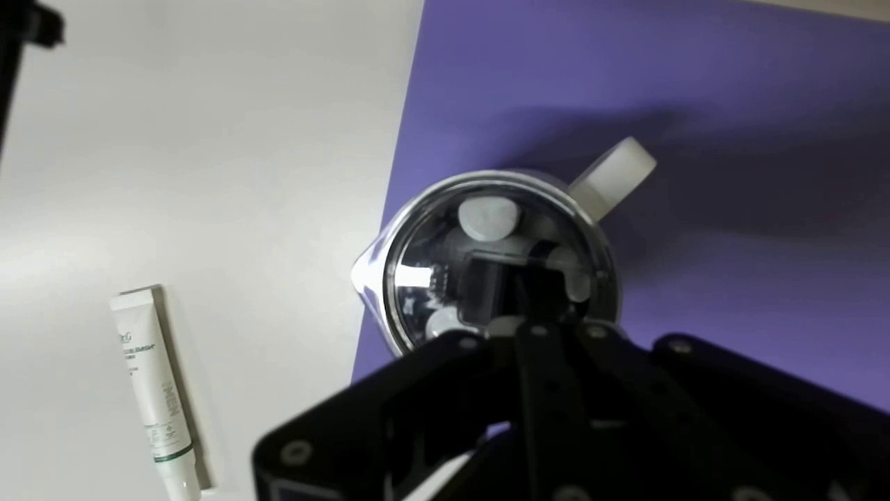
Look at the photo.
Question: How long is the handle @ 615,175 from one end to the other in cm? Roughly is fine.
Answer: 3 cm.

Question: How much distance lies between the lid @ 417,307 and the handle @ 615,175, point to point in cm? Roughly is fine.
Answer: The distance is about 8 cm.

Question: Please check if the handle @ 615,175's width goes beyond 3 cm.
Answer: no

